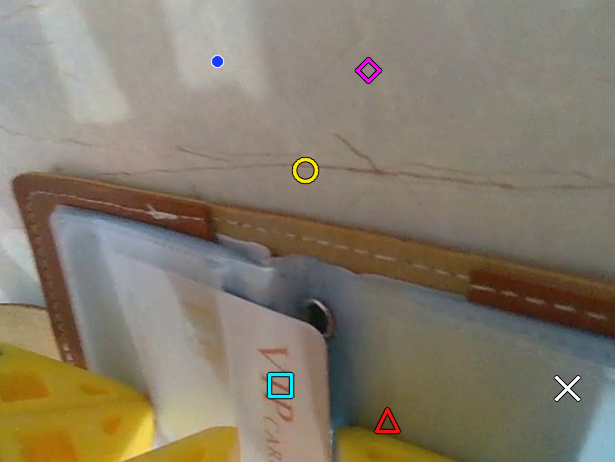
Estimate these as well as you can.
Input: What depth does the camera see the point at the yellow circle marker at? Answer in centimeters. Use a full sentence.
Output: The distance between the camera and the point at the yellow circle marker comes out to 7.9 cm.
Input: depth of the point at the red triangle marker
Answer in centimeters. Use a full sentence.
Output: Looking through the camera, the point at the red triangle marker is about 8.1 cm away.
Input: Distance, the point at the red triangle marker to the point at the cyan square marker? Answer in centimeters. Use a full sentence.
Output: The direct distance between the point at the red triangle marker and the point at the cyan square marker works out to 1.8 cm.
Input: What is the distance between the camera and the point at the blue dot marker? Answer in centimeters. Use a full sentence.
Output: The z-distance from the camera to the point at the blue dot marker is 8.0 cm.
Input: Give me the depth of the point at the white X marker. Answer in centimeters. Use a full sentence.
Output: The estimated depth of the point at the white X marker from the camera is 6.4 cm.
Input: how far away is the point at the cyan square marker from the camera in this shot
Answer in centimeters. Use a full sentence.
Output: The point at the cyan square marker has a depth from the camera of 8.4 cm.
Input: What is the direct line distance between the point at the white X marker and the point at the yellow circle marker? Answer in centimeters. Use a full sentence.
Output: The real-world distance between the point at the white X marker and the point at the yellow circle marker is approximately 4.5 cm.
